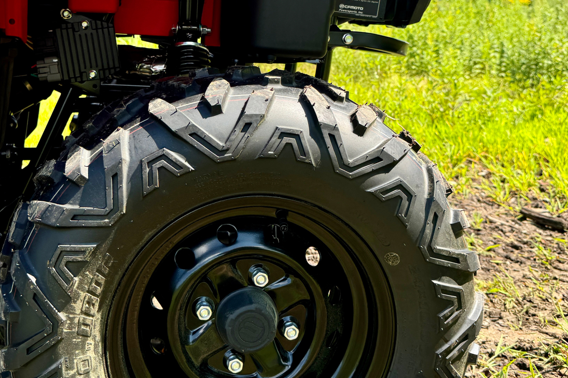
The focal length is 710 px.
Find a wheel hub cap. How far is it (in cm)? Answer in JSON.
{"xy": [247, 319], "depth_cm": 84.8}
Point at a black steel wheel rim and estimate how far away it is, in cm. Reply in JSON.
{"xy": [252, 325], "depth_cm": 84.9}
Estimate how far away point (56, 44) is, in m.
0.970
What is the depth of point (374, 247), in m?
0.821
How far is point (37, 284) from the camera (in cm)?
77.1
